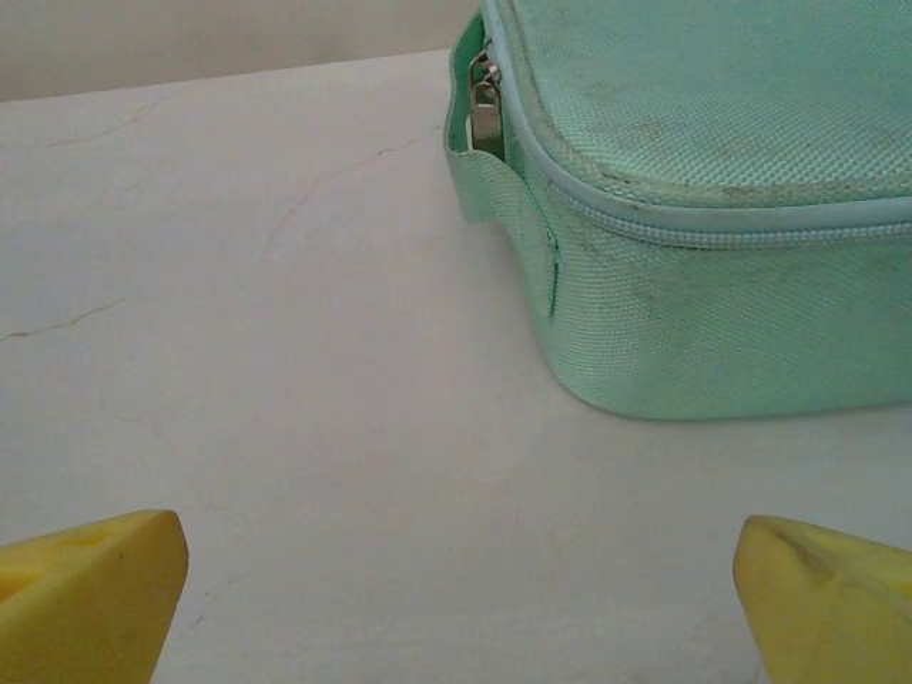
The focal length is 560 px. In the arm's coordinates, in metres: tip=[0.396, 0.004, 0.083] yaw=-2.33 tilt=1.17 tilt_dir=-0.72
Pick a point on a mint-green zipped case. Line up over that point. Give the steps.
Mint-green zipped case: at (713, 214)
Where the gripper would land: (483, 638)
Gap right in the picture ≈ 0.054 m
Gap up in the picture ≈ 0.059 m
Picture right, in the arm's axes = (cos(yaw), sin(yaw)) = (cos(-2.33), sin(-2.33)) = (-0.688, -0.725)
Picture up, in the arm's axes = (-sin(yaw), cos(yaw)) = (0.725, -0.688)
Move = gap right × picture right + gap up × picture up = 0.054 × (-0.688, -0.725) + 0.059 × (0.725, -0.688) = (0.006, -0.080) m
New position = tip + move = (0.396, 0.004) + (0.006, -0.080) = (0.402, -0.076) m
Distance to move = √(0.006² + (-0.080)²) = 0.080 m
Already lined up (within 0.02 m)? 0.080 ≥ 0.02, so no
